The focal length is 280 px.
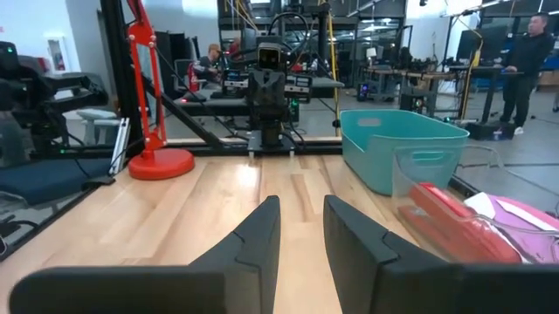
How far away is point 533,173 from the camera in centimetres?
272.7

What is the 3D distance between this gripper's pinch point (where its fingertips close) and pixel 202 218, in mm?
390

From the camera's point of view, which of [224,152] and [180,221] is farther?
[224,152]

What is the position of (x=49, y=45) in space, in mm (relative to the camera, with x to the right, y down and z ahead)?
(-3539, -1756, 4347)

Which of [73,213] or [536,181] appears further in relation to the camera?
[536,181]

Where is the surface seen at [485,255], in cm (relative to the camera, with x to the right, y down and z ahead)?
(23.3, 10.9, 31.2)

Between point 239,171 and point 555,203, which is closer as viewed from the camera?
point 239,171

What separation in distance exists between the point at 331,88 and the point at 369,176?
776 mm

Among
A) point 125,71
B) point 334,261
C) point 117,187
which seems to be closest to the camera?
point 334,261

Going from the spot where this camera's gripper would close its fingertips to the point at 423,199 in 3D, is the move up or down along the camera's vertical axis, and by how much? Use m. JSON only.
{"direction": "down", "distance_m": 0.042}

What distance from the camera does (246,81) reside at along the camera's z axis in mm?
578

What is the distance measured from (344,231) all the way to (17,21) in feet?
19.591

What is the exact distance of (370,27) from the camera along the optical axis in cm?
534.9

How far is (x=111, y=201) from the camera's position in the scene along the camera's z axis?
0.525 meters

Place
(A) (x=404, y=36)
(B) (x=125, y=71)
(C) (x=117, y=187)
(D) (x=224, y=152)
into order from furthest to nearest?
(A) (x=404, y=36) → (D) (x=224, y=152) → (B) (x=125, y=71) → (C) (x=117, y=187)

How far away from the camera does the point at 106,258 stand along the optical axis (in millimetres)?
370

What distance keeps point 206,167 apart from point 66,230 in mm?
309

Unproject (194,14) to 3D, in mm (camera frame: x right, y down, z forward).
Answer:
(-1639, -2864, 5568)

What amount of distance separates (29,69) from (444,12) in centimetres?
587.2

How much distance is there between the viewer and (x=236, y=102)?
126.6 cm

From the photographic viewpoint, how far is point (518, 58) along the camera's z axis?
3687 mm

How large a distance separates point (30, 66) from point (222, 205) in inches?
25.48

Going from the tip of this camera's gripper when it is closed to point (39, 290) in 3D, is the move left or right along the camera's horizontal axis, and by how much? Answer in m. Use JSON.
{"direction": "left", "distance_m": 0.040}

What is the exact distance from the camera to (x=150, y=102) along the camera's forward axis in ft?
2.156

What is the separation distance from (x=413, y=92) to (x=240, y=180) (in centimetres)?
490.6

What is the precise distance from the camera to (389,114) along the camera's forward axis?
737 mm

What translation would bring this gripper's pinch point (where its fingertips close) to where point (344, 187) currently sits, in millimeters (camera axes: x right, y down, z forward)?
(126, 41, 462)
